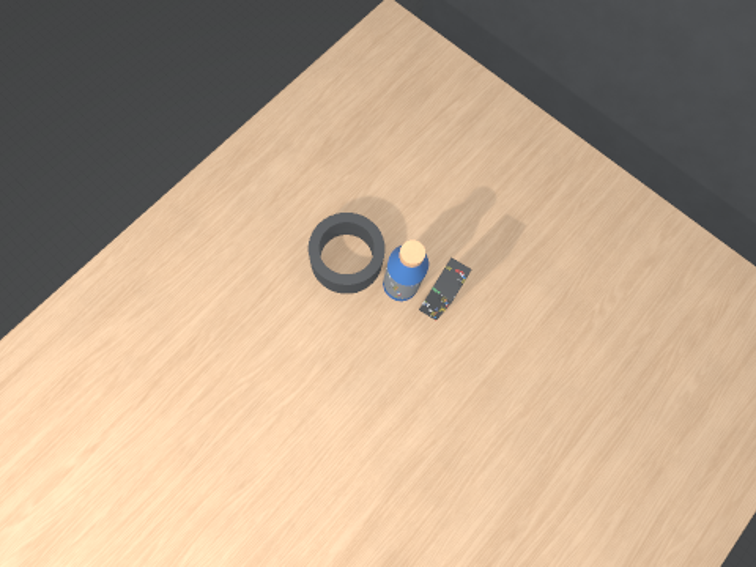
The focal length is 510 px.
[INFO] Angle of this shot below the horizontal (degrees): 74
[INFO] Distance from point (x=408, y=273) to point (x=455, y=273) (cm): 6
